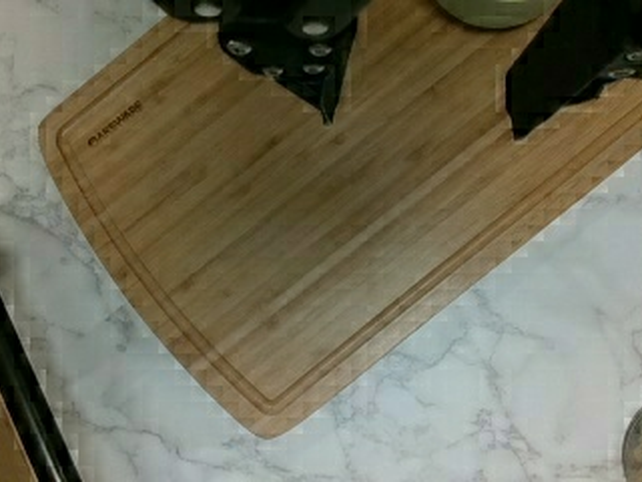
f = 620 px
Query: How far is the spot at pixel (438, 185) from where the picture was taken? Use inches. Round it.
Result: Its depth is about 17 in.
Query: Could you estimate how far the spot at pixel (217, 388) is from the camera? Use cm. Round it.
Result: That's 43 cm.
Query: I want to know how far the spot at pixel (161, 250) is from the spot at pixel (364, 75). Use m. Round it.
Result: It comes to 0.20 m.
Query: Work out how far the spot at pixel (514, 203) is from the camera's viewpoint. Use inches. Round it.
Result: About 17 in from the camera.
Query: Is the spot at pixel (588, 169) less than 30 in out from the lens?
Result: Yes
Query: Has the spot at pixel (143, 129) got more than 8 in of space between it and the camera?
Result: Yes
